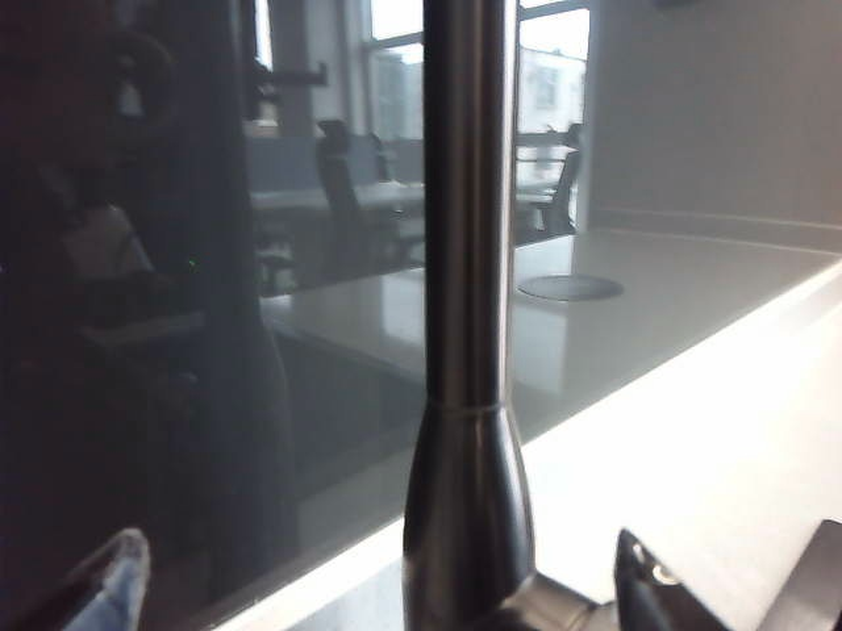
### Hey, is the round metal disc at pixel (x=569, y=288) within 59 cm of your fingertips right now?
yes

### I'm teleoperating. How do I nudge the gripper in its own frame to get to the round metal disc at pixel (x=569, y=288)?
8.7 cm right, then 7.5 cm down, then 24.9 cm forward

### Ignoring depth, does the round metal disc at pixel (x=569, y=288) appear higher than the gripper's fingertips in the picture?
yes

